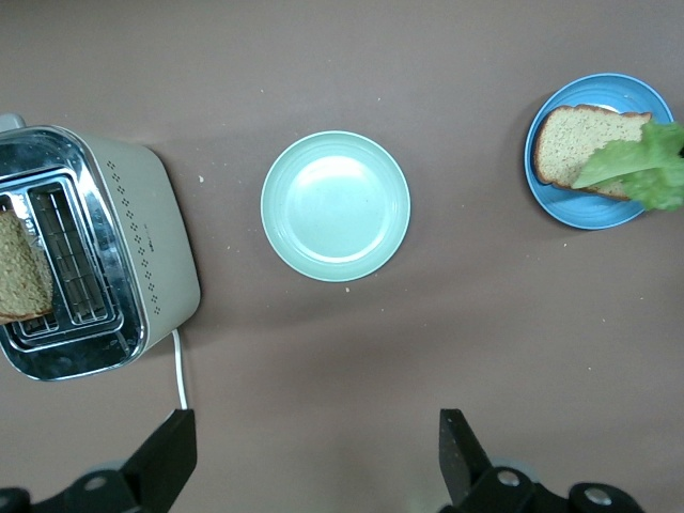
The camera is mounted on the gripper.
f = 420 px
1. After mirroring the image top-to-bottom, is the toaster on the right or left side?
left
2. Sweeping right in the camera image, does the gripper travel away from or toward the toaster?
away from
